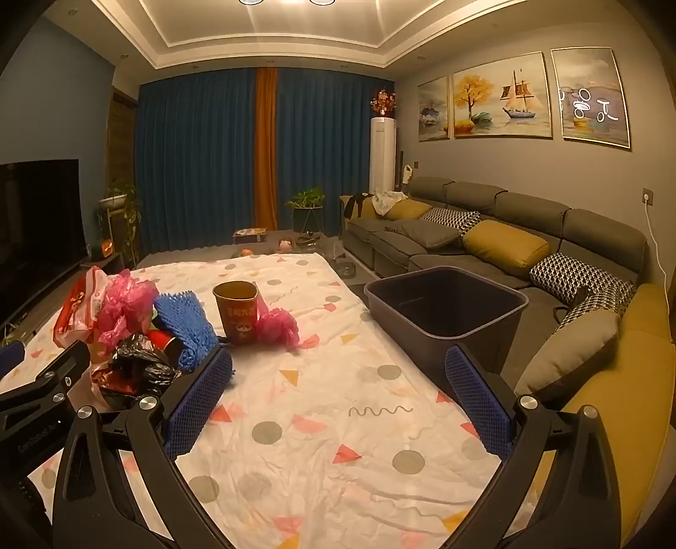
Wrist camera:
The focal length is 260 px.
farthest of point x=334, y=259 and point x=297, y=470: Point x=334, y=259.
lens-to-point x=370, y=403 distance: 0.27 metres.
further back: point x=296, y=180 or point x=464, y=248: Point x=296, y=180.
